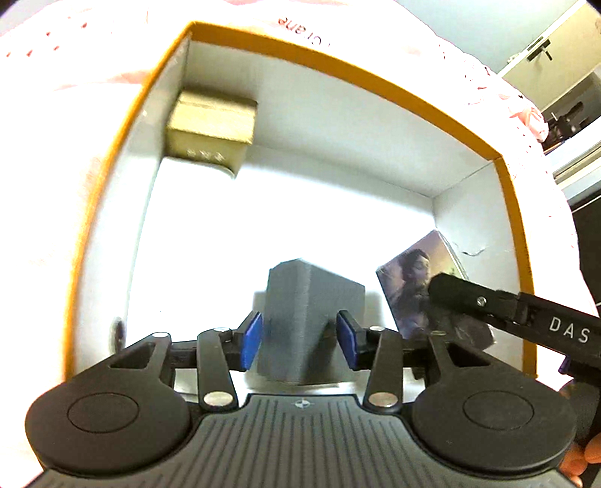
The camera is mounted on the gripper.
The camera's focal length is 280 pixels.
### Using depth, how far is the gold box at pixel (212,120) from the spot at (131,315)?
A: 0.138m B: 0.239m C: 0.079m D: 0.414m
A

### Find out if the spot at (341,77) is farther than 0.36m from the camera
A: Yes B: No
B

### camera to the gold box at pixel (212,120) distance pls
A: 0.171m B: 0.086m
A

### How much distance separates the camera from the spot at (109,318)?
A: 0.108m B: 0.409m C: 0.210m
A

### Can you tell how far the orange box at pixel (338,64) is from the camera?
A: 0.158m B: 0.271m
A

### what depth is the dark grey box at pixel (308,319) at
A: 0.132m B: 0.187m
A

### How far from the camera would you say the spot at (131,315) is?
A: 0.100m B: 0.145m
B

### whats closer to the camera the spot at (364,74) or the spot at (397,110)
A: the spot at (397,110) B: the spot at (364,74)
B

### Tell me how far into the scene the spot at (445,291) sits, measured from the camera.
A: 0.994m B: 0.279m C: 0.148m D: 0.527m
C

